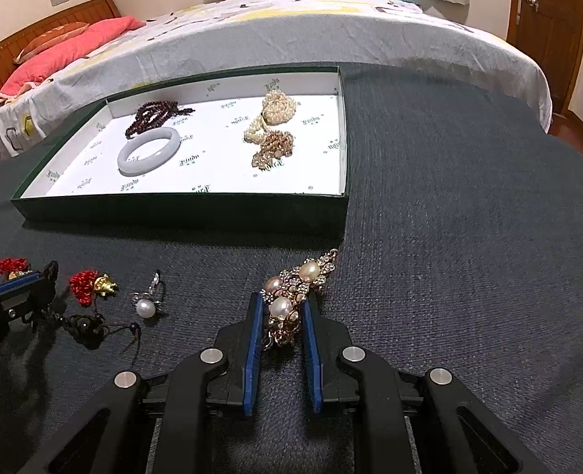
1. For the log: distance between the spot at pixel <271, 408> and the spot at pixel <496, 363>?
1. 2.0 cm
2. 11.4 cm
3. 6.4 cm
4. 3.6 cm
2
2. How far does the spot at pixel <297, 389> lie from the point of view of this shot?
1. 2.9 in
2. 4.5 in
2
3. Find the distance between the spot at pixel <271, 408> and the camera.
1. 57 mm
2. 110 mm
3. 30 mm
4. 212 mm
2
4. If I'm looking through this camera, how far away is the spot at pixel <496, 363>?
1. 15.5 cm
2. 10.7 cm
2
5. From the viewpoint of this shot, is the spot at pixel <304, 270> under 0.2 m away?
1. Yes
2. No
1
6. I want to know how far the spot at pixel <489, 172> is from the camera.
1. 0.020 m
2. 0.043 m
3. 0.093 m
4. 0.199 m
4
